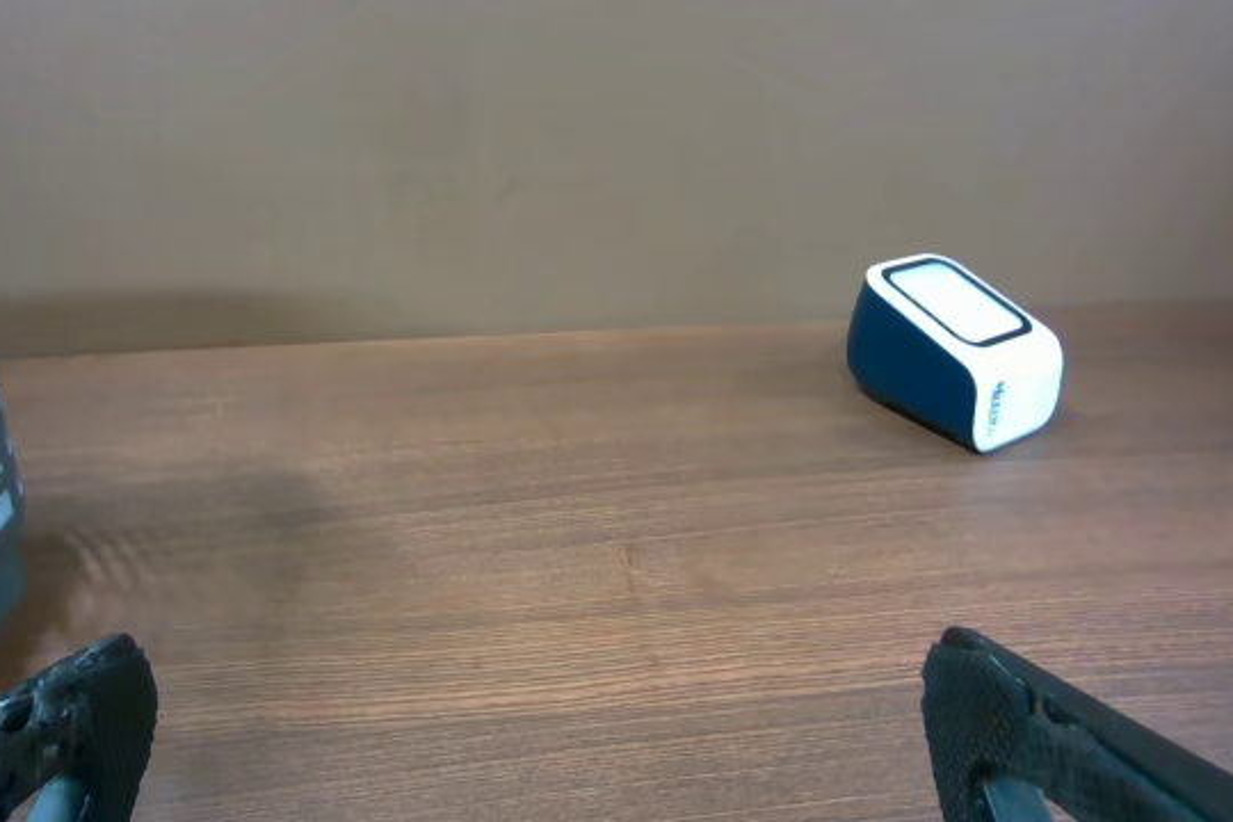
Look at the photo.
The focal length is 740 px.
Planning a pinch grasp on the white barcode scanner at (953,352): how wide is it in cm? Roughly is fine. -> 14cm
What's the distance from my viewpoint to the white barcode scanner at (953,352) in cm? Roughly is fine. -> 45cm
